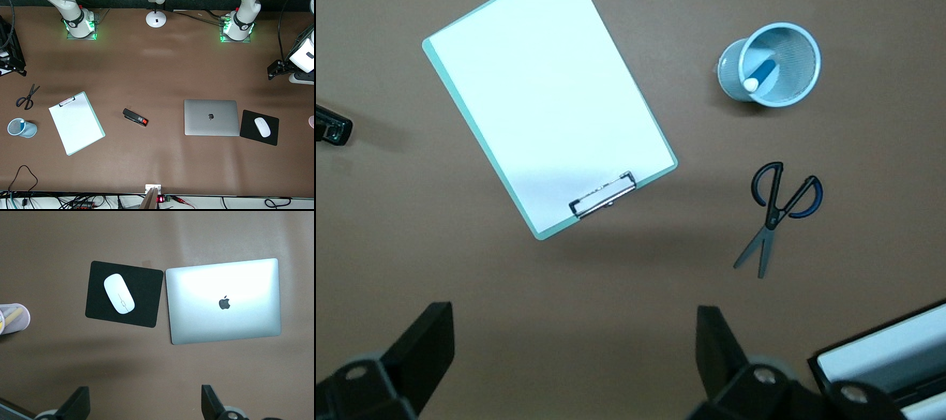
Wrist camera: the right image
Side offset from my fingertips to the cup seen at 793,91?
It comes to 228 millimetres to the right.
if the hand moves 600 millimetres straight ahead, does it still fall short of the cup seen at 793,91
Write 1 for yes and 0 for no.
0
